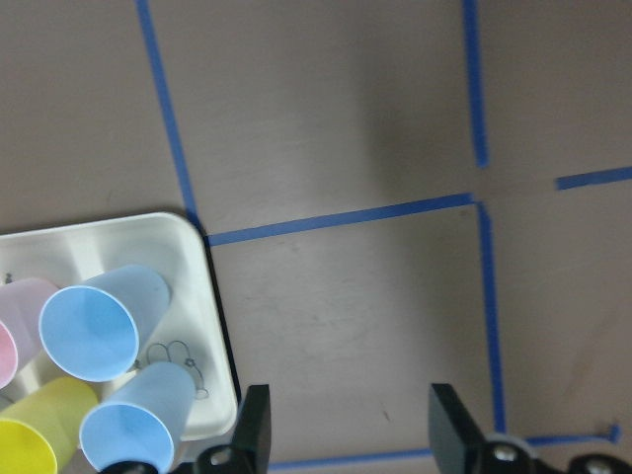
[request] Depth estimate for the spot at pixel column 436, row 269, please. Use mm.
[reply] 392
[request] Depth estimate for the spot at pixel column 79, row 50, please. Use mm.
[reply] 371
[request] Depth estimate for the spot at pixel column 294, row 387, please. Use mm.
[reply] 435
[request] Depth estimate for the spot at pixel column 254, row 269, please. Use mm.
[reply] 407
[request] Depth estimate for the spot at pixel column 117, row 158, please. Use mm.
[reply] 392
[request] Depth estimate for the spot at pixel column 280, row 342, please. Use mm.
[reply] 424
